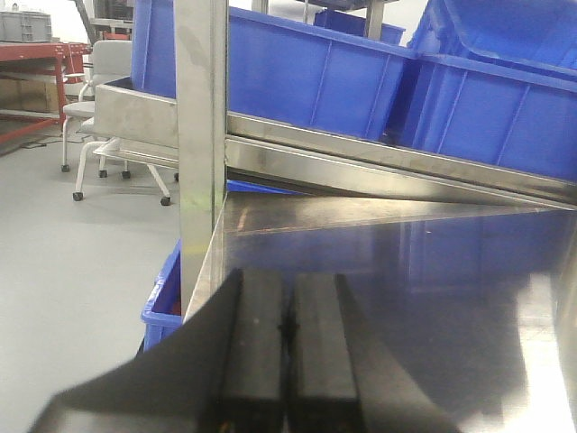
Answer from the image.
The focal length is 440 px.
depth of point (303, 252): 0.47 meters
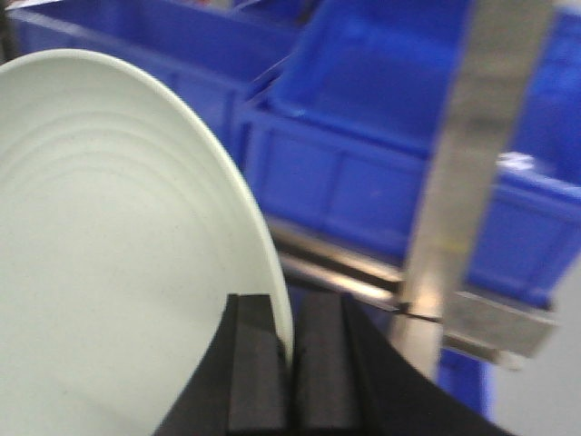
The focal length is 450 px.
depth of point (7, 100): 0.16 meters
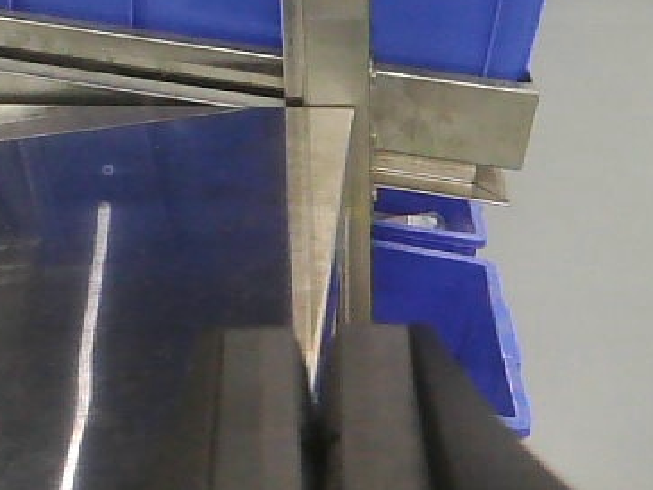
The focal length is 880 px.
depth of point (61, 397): 0.33 meters
